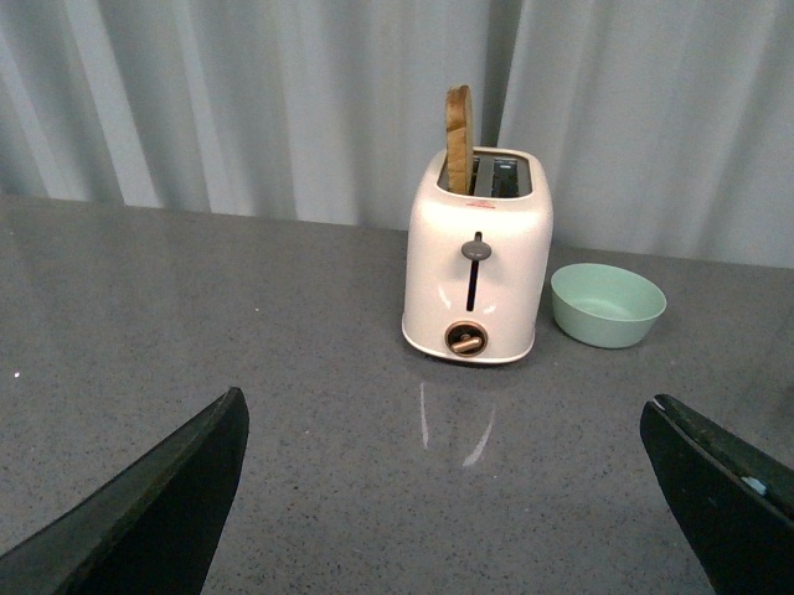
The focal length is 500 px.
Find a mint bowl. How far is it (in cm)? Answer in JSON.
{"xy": [608, 306], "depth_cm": 59.0}
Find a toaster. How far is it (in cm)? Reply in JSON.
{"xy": [478, 244], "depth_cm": 38.9}
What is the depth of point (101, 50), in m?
0.677
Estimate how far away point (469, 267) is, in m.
0.416
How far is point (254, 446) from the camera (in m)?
0.397
